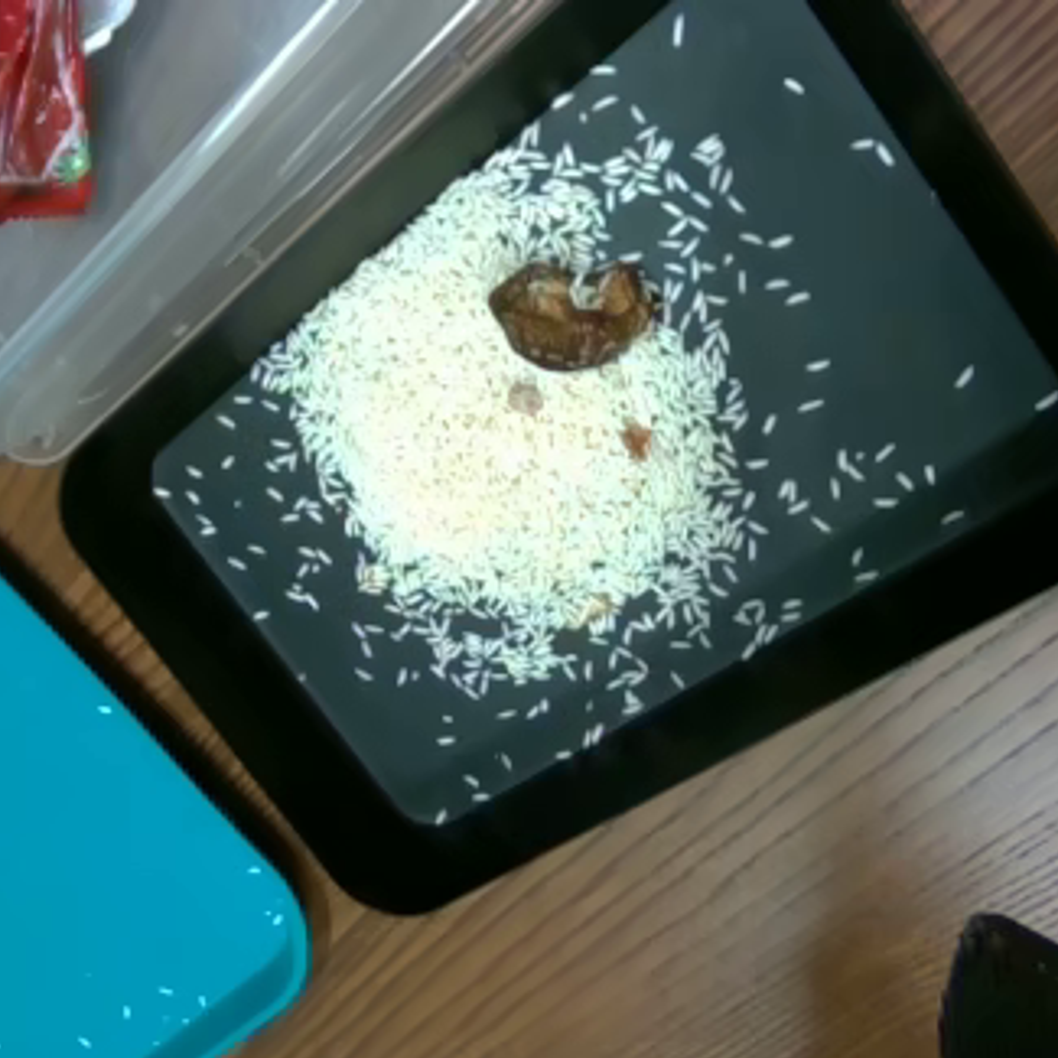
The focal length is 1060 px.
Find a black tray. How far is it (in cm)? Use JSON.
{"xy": [431, 786], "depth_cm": 37.6}
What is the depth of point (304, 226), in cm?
32.0
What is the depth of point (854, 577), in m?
0.31
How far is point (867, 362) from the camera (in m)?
0.29
